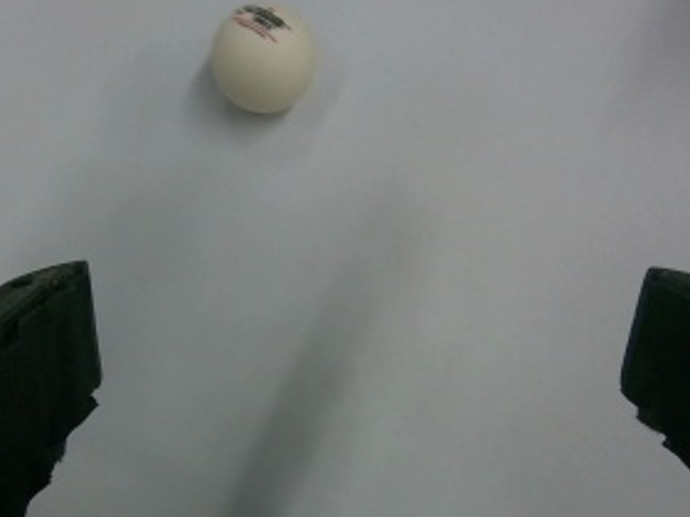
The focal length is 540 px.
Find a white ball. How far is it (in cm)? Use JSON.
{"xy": [264, 52], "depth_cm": 18.7}
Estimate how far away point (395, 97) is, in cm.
22.5
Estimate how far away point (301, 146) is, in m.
0.219
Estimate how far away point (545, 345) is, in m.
0.205
